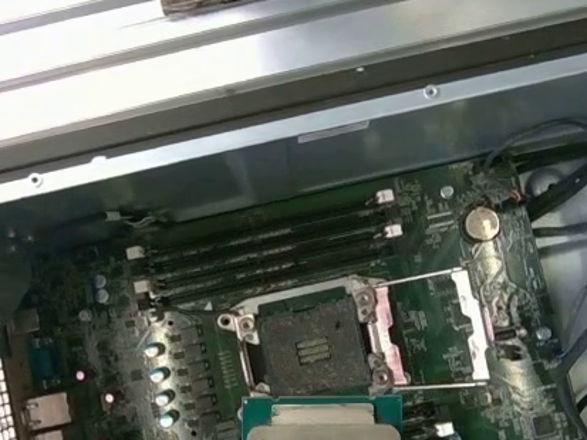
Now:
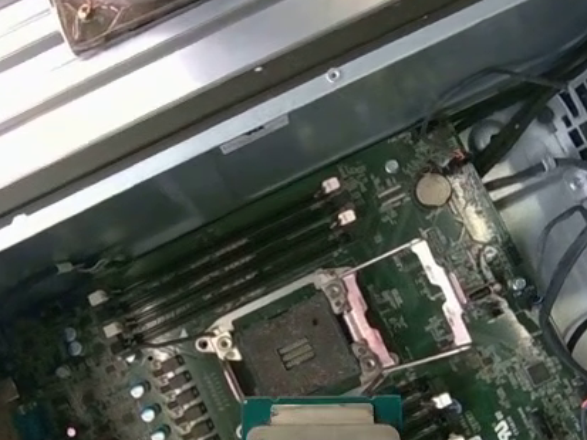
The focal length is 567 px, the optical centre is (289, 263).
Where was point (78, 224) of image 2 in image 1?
[142, 178]
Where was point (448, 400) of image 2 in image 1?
[450, 430]
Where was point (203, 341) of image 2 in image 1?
[226, 318]
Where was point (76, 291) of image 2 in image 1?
[114, 241]
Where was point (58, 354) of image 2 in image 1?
[84, 297]
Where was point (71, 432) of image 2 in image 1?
[80, 375]
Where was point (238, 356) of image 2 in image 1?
[256, 341]
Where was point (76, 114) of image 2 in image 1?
[151, 71]
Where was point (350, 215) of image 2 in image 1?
[397, 229]
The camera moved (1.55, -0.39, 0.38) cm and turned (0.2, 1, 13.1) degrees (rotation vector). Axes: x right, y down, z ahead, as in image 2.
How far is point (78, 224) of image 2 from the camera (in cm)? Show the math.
In image 1: (142, 178)
Lens distortion: small
With the camera's turn undone = (142, 178) rotated by (-0.2, -1, -13.1) degrees = (116, 216)
Shift in x = 116 − 78 = 38 px
Pixels from centre = 116 − 289 = -173 px
Depth = (focal length × move right − pixels from centre × move ahead) ÷ shift = (567 × 1.55 − (-173) × 0.38) ÷ 38 = (878.85 − (-65.74)) ÷ 38 = 944.59 ÷ 38 = 24.9 cm
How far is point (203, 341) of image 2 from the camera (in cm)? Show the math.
In image 1: (226, 318)
Lens distortion: small
With the camera's turn undone = (226, 318) rotated by (-0.2, -1, -13.1) degrees = (230, 334)
Shift in x = 230 − 203 = 27 px
Pixels from centre = 230 − 289 = -59 px
Depth = (focal length × move right − pixels from centre × move ahead) ÷ shift = (567 × 1.55 − (-59) × 0.38) ÷ 27 = (878.85 − (-22.42)) ÷ 27 = 901.27 ÷ 27 = 33.4 cm
